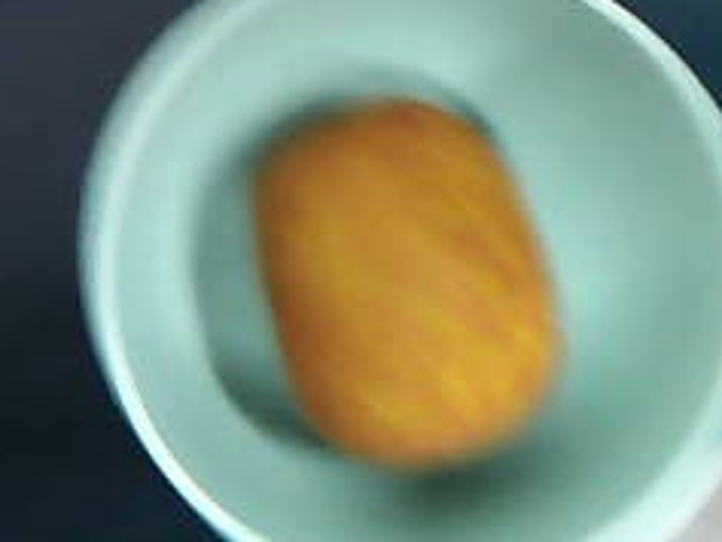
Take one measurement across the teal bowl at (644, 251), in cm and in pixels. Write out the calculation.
Physical size: about 12.4 cm
Opposite edges: (194, 508), (660, 43)
Size in the image = sqrt((660 - 194)^2 + (508 - 43)^2) = 658 px
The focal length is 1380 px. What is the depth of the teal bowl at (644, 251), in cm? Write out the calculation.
Distance from the camera = focal length * physical size / size in the image = 1380 * 12.4 / 658 = 26.0 cm
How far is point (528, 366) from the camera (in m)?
0.27
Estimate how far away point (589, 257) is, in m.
0.29
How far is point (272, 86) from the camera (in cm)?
27.2
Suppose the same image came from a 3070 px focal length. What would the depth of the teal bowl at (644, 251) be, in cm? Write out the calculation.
Distance from the camera = focal length * physical size / size in the image = 3070 * 12.4 / 658 = 57.9 cm
